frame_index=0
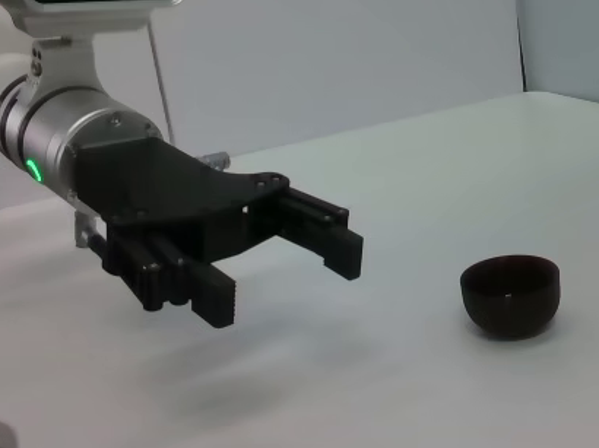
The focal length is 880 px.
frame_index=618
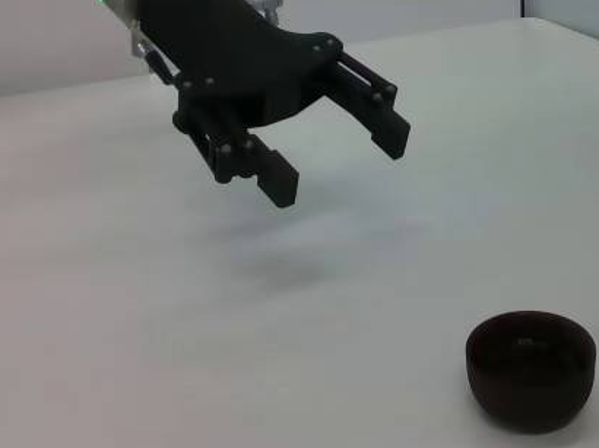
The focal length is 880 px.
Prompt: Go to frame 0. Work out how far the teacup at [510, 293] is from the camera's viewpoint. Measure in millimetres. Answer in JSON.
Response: {"answer_mm": 472}

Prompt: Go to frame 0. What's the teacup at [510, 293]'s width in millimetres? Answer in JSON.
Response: {"answer_mm": 49}

